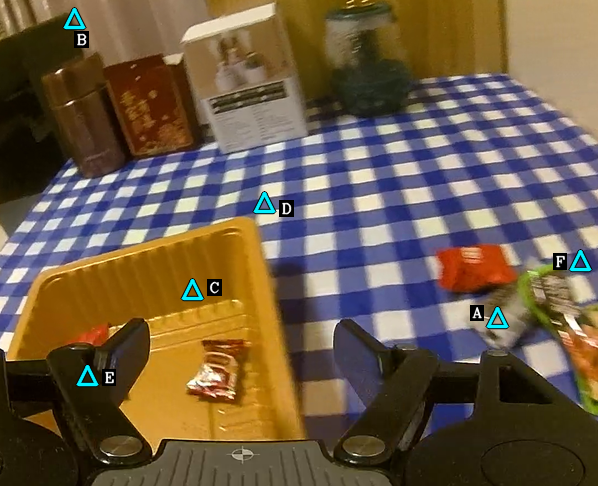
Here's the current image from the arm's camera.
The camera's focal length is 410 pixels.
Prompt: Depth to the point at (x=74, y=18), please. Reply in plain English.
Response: The point at (x=74, y=18) sits 127.5 cm from the camera.

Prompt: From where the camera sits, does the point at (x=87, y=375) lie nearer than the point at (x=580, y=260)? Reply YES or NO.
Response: YES

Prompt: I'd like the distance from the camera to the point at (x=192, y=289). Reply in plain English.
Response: Judging by eye, the point at (x=192, y=289) is 35.6 cm from the camera.

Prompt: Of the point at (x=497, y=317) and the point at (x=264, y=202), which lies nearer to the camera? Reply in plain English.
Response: When the point at (x=497, y=317) and the point at (x=264, y=202) are compared by distance to the camera, the closer is the point at (x=497, y=317).

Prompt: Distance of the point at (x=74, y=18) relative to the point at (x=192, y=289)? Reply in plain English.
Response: From the point at (x=192, y=289) to the point at (x=74, y=18) it is 151.2 cm.

